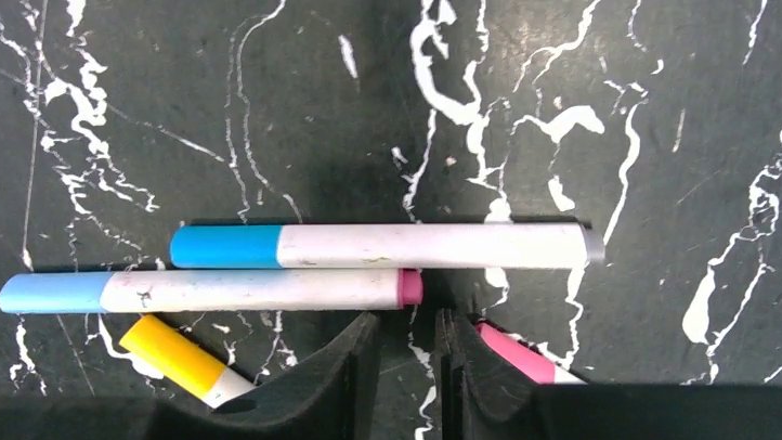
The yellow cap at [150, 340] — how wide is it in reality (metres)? Roughly 0.013 m
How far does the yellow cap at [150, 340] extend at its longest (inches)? Roughly 1.2 in
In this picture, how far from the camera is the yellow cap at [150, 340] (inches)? Roughly 5.7 in
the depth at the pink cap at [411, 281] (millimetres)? Roughly 139 mm
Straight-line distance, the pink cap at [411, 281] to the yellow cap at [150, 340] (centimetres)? Roughly 8.4 cm
